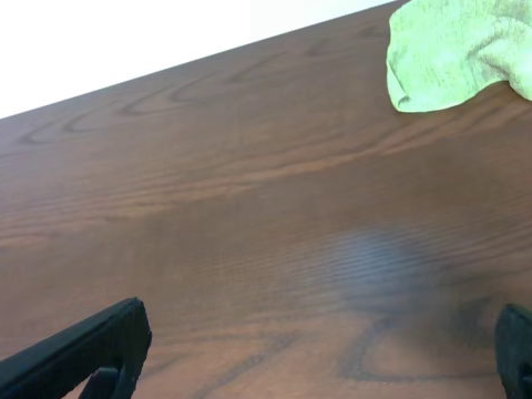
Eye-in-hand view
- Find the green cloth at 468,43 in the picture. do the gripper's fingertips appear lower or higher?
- lower
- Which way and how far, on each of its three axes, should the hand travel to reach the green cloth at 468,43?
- 6.7 inches to the right, 2.4 inches up, 14.9 inches forward
